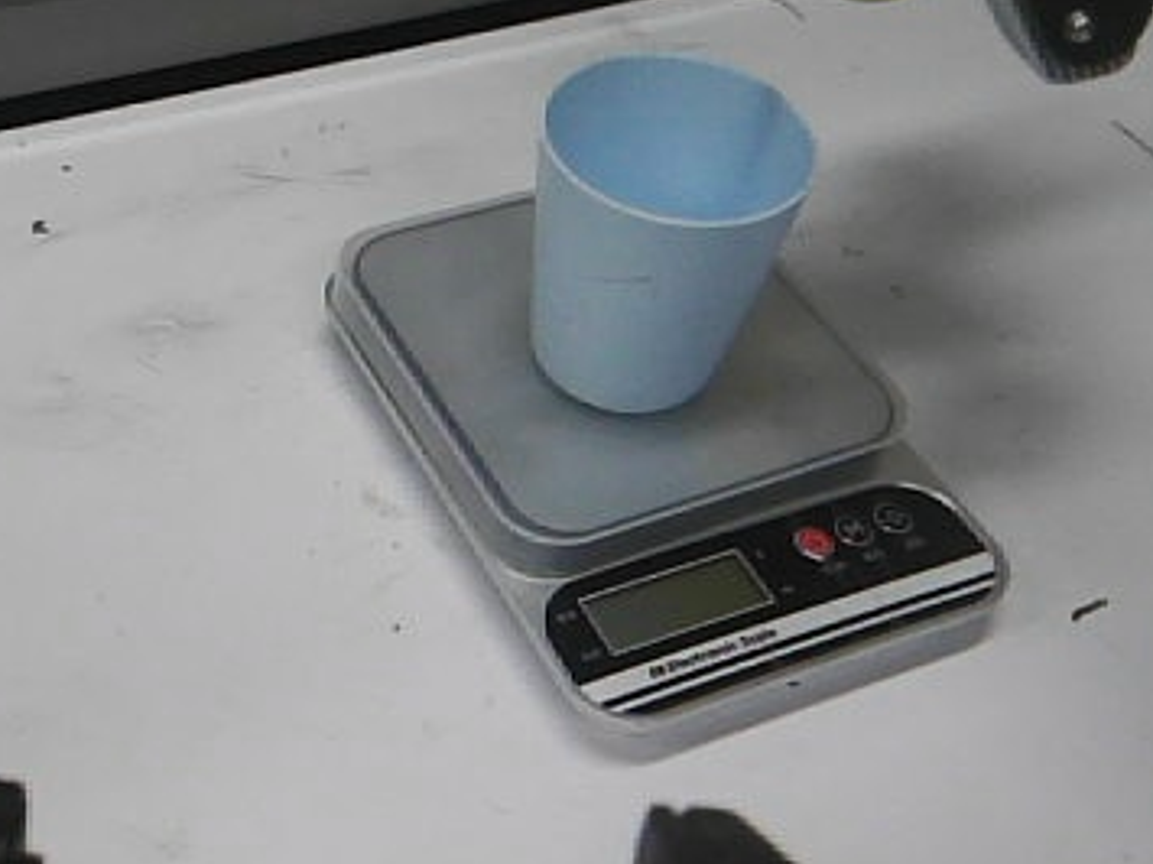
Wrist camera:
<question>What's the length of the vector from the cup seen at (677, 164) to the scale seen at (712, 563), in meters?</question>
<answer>0.117 meters</answer>
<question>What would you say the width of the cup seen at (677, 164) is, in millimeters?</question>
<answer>66 millimeters</answer>
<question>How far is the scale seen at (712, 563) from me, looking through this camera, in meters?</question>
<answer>0.463 meters</answer>
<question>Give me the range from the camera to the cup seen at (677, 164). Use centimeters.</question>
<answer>46.5 centimeters</answer>
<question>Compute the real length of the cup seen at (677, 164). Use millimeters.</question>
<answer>100 millimeters</answer>
